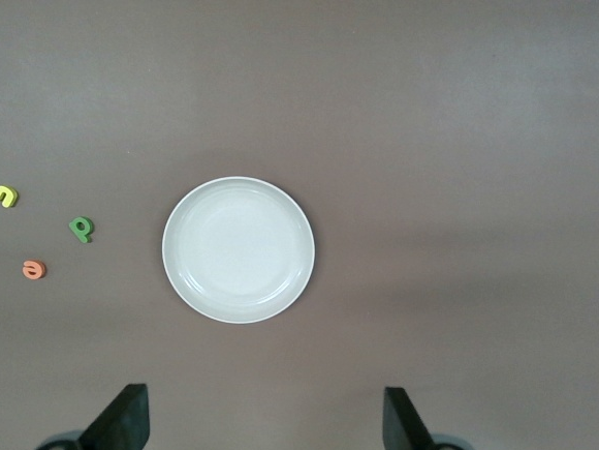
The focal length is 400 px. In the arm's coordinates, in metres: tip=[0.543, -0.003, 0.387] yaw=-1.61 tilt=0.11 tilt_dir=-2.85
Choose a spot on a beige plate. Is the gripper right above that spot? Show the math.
Beige plate: at (239, 249)
Where the gripper would land: (274, 232)
Offset right in the picture ≈ -0.048 m
Offset up in the picture ≈ -0.023 m
Picture right, in the arm's axes = (cos(yaw), sin(yaw)) = (cos(-1.61), sin(-1.61)) = (-0.039, -0.999)
Picture up, in the arm's axes = (-sin(yaw), cos(yaw)) = (0.999, -0.039)
Move = offset right × picture right + offset up × picture up = -0.048 × (-0.039, -0.999) + (-0.023) × (0.999, -0.039) = (-0.021, 0.049) m
Goal = tip + move = (0.543, -0.003) + (-0.021, 0.049) = (0.522, 0.046) m
Distance to move = √((-0.021)² + 0.049²) = 0.053 m
Lined up (within 0.02 m)? 0.053 ≥ 0.02, so no
